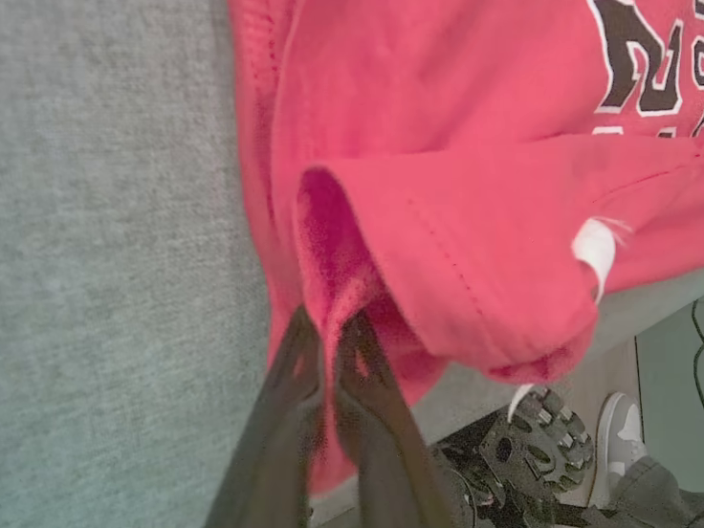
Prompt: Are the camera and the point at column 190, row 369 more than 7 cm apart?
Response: yes

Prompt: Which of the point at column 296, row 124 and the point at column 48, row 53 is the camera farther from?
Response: Looks like the point at column 296, row 124.

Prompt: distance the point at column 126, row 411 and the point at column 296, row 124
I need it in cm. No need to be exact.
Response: roughly 7 cm

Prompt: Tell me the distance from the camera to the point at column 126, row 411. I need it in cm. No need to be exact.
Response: 9 cm or so.

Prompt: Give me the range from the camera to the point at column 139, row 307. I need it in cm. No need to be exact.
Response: Roughly 9 cm from the viewpoint.

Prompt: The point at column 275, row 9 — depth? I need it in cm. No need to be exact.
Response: 10 cm, roughly.

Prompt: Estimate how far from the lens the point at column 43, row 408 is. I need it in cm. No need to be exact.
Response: 9 cm from the camera.

